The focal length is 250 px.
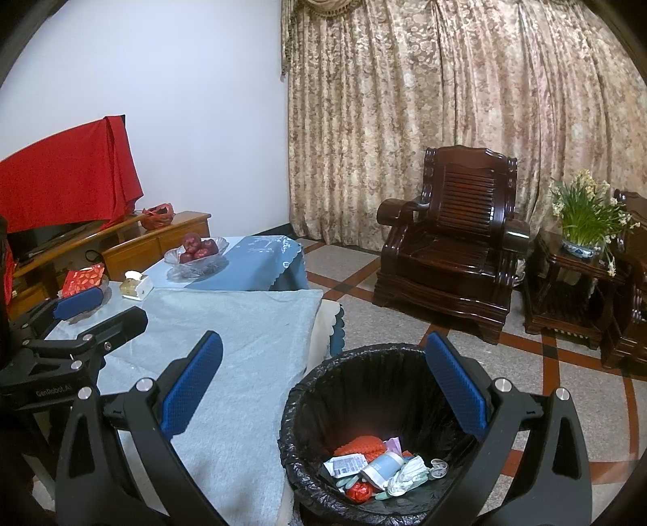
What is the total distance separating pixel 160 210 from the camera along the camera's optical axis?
4.507 feet

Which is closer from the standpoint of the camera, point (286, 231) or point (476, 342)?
point (476, 342)

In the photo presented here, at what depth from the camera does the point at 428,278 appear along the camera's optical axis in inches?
47.96

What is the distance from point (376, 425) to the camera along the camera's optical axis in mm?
461

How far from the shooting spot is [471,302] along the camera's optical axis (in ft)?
3.53

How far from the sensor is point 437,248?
1377mm

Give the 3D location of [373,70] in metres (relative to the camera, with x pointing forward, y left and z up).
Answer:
(1.665, -0.433, 1.719)

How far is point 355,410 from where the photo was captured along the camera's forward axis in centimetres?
44.3

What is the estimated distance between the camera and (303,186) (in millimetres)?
2564

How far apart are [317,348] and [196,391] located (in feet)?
1.46

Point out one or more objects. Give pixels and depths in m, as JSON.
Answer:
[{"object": "grey-clothed table", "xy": [250, 323], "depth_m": 0.564}, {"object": "black-lined trash bin", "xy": [301, 408], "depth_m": 0.331}]

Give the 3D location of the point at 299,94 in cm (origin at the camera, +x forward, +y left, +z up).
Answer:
(219.1, 27.2, 183.0)

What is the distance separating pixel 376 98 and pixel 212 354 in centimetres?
229.7

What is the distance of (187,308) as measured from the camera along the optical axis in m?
0.62

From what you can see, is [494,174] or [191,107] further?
[191,107]

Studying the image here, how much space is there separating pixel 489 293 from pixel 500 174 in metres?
0.87

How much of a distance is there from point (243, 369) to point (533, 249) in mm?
1898

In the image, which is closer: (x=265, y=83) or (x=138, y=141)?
(x=138, y=141)
